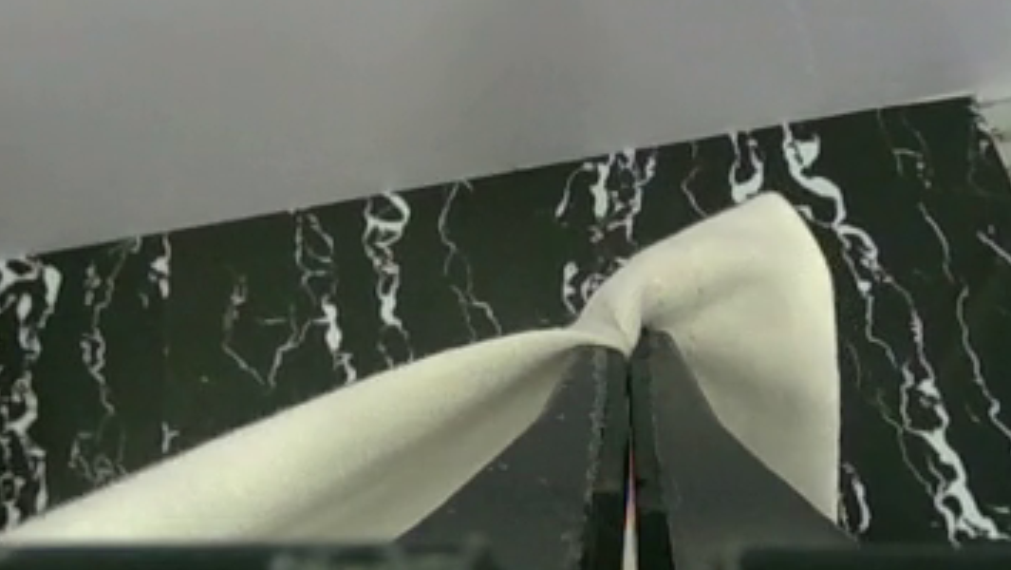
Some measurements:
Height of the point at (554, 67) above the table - 9.2 cm
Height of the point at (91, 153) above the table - 8.3 cm
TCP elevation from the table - 43.6 cm
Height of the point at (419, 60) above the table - 11.5 cm
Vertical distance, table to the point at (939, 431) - 0.0 cm
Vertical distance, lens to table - 57.5 cm
